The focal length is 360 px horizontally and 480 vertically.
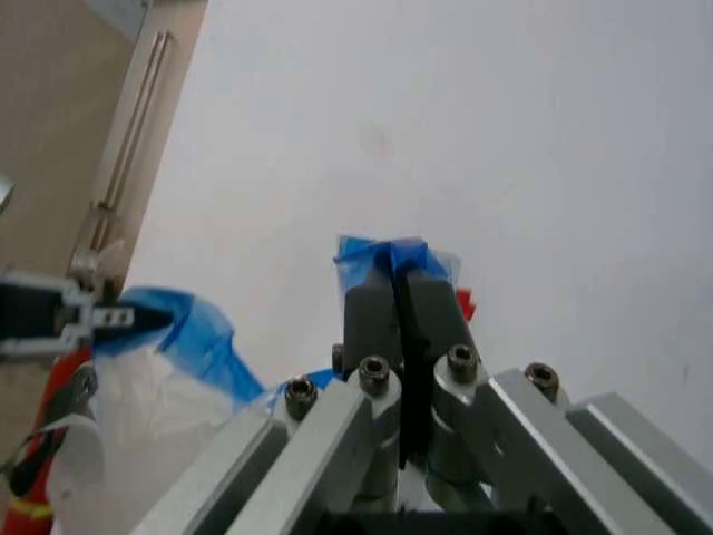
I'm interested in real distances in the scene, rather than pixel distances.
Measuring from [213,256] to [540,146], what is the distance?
0.62 metres

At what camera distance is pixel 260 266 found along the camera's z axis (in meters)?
0.70

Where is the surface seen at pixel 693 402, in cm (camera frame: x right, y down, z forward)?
(36.5, 10.7, 38.7)

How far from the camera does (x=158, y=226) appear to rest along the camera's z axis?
0.86 metres

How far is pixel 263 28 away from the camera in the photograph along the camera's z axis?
82.9 cm

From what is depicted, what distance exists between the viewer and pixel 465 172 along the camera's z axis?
551 mm

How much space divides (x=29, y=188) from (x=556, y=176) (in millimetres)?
2262

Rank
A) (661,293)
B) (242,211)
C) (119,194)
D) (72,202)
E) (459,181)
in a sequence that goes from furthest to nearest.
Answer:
1. (119,194)
2. (72,202)
3. (242,211)
4. (459,181)
5. (661,293)

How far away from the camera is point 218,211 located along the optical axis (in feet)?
2.55

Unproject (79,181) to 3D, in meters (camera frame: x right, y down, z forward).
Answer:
(-1.466, -0.357, 1.910)

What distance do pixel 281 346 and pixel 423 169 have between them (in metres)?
0.33

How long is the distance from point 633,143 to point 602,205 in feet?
0.23

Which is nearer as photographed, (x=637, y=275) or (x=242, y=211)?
(x=637, y=275)

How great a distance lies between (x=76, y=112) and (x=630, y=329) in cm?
236.7

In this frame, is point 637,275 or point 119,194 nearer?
point 637,275

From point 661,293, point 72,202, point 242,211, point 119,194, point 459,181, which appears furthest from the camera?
point 119,194

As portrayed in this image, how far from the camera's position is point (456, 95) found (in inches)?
22.93

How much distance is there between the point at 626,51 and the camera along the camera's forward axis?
18.96 inches

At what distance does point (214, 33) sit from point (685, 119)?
948 mm

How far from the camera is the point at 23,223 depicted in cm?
175.9

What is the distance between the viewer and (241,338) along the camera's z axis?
0.68 m

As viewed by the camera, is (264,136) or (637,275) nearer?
(637,275)

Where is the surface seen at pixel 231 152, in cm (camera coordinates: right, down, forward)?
(-27.1, -19.5, 79.6)
